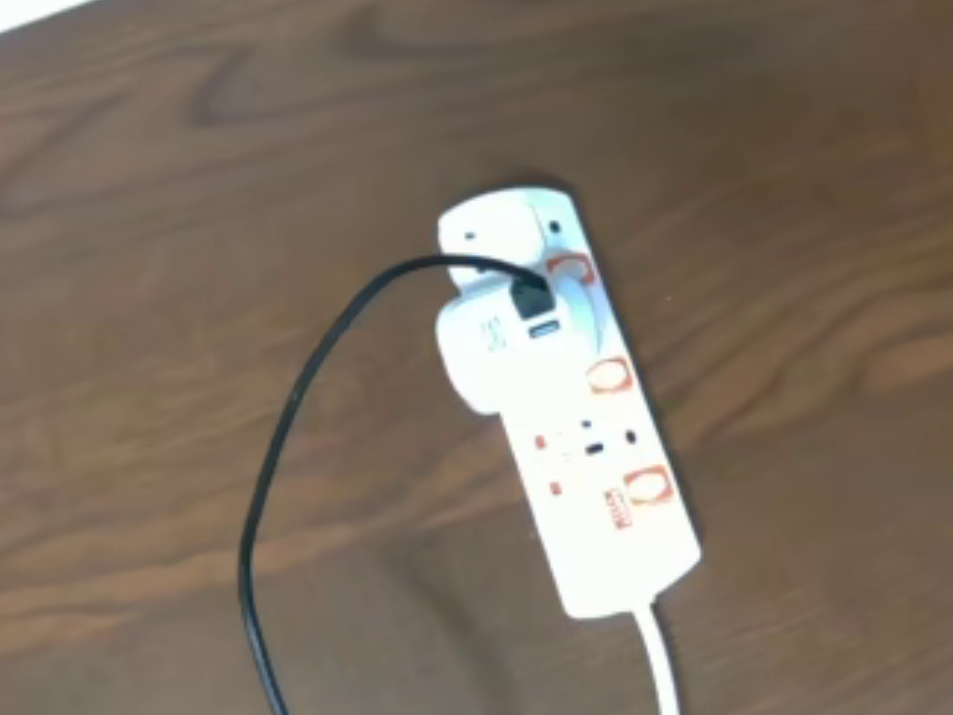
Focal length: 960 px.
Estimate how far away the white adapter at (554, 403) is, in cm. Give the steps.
Physical size ~ 20.7 cm
Edges: (477, 197), (632, 610)
Size in the image = sqrt((632 - 477)**2 + (610 - 197)**2) = 441 px
Depth = focal length * physical size / size in the image = 960 * 20.7 / 441 = 45.1 cm
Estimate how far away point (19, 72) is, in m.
0.540
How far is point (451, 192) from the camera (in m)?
0.494
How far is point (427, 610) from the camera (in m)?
0.452
